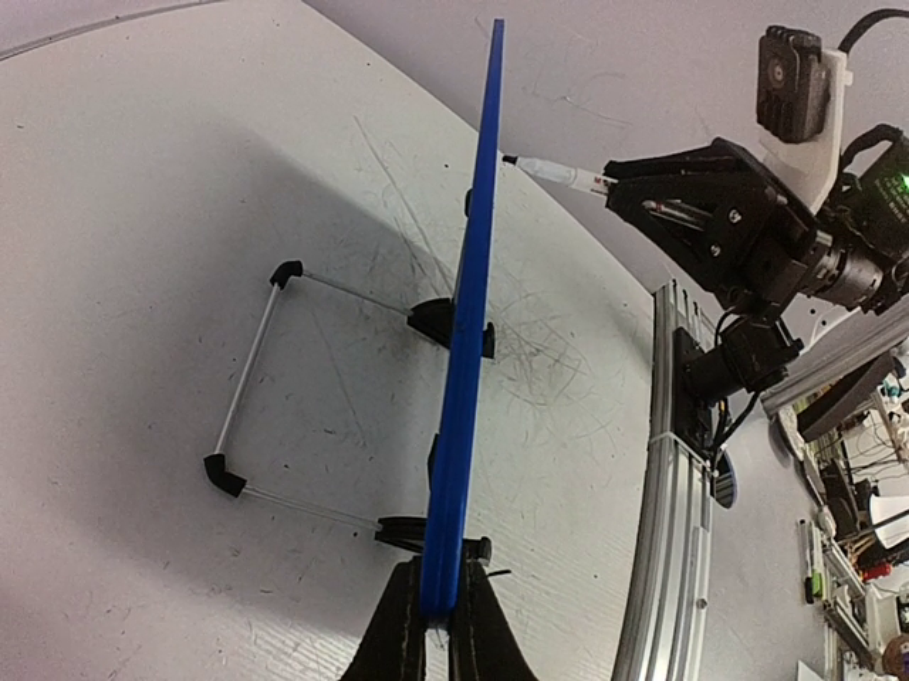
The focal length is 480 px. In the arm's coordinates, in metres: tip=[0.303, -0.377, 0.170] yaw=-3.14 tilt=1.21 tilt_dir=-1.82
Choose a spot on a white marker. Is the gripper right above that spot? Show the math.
White marker: pixel (575, 178)
Spot straight below the gripper: (264, 613)
Offset right in the image ≈ 0.061 m
Offset up in the image ≈ 0.173 m
Image right, in the arm's axes = (cos(yaw), sin(yaw)) = (cos(-3.14), sin(-3.14)) = (-1.000, -0.002)
Image up, in the arm's axes = (-sin(yaw), cos(yaw)) = (0.002, -1.000)
Move = offset right * image right + offset up * image up = 0.061 * (-1.000, -0.002) + 0.173 * (0.002, -1.000) = (-0.061, -0.173) m
New position = tip + move = (0.303, -0.377) + (-0.061, -0.173) = (0.242, -0.550) m
Length of the move = sqrt((-0.061)^2 + (-0.173)^2) = 0.183 m
Lined up (within 0.02 m)? 0.183 >= 0.02, so no
